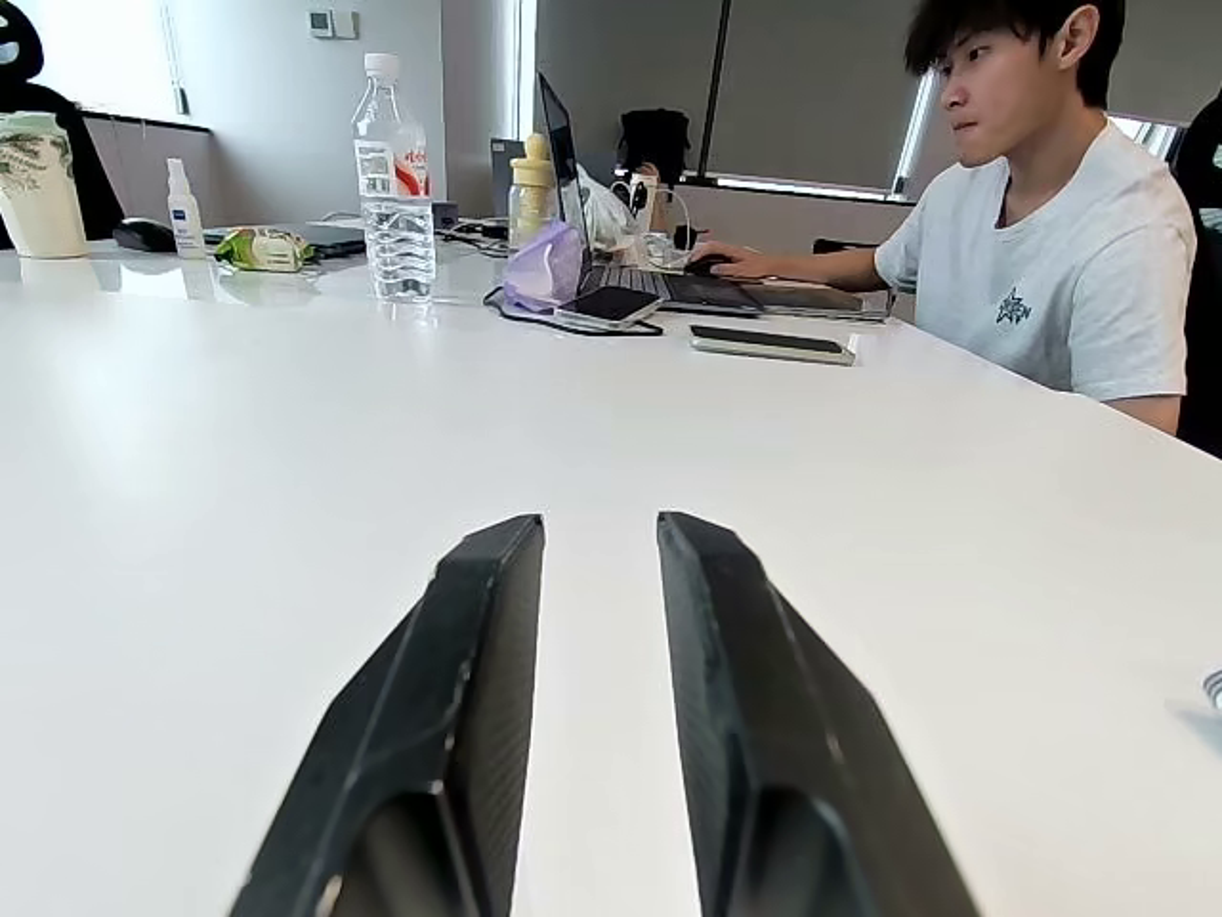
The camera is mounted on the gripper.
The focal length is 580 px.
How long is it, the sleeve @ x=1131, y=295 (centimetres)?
19.1 cm.
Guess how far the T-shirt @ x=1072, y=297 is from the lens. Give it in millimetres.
695 mm.
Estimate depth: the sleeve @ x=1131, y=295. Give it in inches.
25.1 in.
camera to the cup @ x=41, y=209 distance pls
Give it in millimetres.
669 mm.
